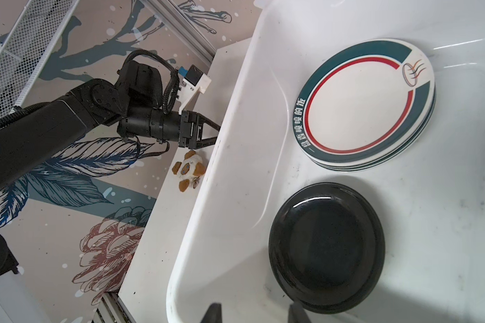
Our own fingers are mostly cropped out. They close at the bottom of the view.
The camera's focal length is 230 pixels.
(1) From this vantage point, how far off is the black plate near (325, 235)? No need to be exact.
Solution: 0.31 m
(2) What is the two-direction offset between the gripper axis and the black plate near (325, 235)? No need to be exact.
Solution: 0.10 m right, 0.11 m down
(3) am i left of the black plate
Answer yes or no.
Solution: yes
